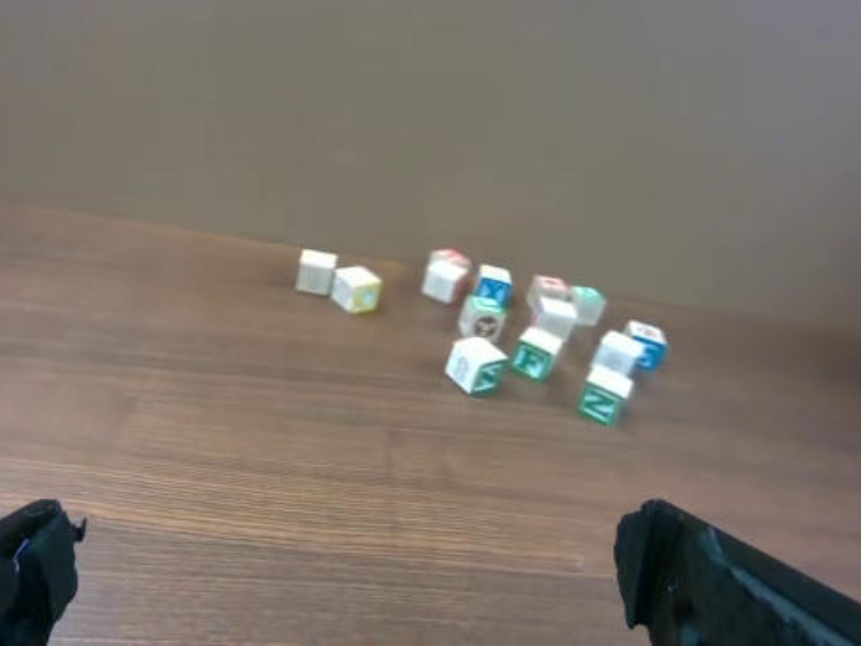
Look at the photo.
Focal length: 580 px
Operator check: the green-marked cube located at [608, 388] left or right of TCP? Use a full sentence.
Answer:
Compared with the jaws, the green-marked cube located at [608, 388] is off to the right.
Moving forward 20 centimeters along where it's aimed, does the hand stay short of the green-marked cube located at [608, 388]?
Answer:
Yep.
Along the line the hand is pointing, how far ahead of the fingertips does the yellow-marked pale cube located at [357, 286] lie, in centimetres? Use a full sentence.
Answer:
The forward offset of the yellow-marked pale cube located at [357, 286] from the gripper's fingertips along the gripper's pointing direction is 40.6 centimeters.
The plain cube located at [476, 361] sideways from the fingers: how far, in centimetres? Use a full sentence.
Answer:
Relative to the jaws, the side-to-side position of the plain cube located at [476, 361] is 8.8 centimeters to the right.
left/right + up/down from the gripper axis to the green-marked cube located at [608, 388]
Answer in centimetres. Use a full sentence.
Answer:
In gripper coordinates, pointing the fingers straight at the green-marked cube located at [608, 388] calls for a shift of 18.8 centimeters to the right and 16.3 centimeters down.
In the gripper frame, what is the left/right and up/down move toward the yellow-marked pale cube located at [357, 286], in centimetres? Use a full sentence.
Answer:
Aligning the claw with the yellow-marked pale cube located at [357, 286] in the gripper's frame takes 0.1 centimeters to the left and 12.4 centimeters down.
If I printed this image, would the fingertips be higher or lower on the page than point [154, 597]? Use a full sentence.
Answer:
In the image, the fingertips appear higher than point [154, 597].
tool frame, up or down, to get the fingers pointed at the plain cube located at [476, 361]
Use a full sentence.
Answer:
For pointing at the plain cube located at [476, 361], the required vertical shift in gripper coordinates is down.
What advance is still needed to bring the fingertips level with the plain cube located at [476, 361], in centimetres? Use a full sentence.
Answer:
Projected onto the approach axis, the distance from the fingertips to the plain cube located at [476, 361] comes to 31.1 centimeters.
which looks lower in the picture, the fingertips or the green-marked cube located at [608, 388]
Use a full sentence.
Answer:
The fingertips are lower in the picture.
